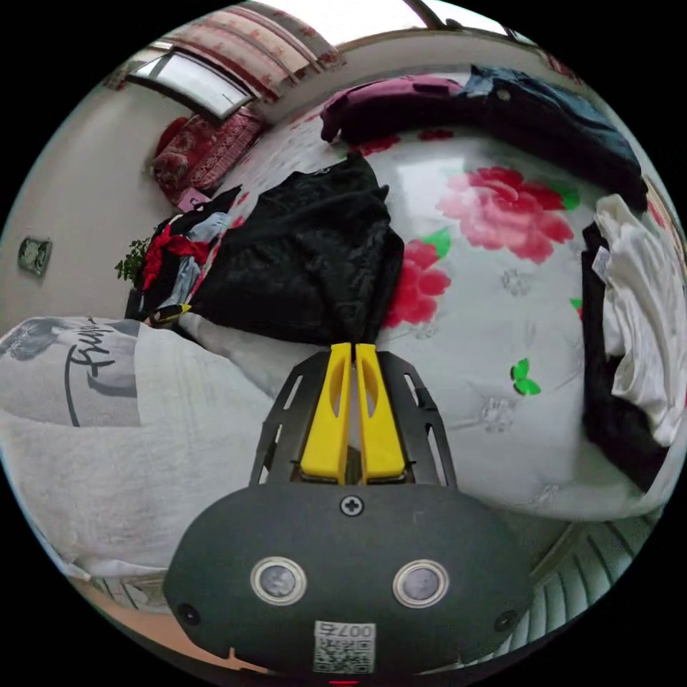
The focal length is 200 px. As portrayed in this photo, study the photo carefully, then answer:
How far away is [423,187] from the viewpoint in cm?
27.8

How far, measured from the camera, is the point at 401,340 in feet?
0.812

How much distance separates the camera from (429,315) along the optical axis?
23.8 cm

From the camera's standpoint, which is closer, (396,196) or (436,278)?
(436,278)

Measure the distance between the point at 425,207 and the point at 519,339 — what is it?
0.826ft

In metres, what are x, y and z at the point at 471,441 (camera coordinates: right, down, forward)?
(0.139, 0.100, 0.180)

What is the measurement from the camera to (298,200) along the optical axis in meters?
0.442

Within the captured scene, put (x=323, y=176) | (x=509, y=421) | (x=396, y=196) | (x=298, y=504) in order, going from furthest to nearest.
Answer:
1. (x=323, y=176)
2. (x=396, y=196)
3. (x=509, y=421)
4. (x=298, y=504)

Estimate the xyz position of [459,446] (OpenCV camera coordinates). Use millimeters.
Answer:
(126, 107, 186)

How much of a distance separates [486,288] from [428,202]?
0.188 metres

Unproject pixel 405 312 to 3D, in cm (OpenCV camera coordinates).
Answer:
(7.9, -4.9, 25.4)

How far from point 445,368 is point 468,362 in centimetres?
2.8

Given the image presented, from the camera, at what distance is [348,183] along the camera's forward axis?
0.366 metres

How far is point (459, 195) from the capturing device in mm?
241

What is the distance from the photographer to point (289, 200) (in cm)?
46.5

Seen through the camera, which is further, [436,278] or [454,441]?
[436,278]

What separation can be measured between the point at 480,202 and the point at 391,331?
0.862 ft

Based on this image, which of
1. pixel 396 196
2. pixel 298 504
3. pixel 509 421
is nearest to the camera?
pixel 298 504

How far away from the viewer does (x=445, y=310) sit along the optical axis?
0.749ft

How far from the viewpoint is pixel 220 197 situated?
821mm

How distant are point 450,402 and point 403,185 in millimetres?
385

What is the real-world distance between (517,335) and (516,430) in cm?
10.6

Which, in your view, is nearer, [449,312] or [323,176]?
[449,312]
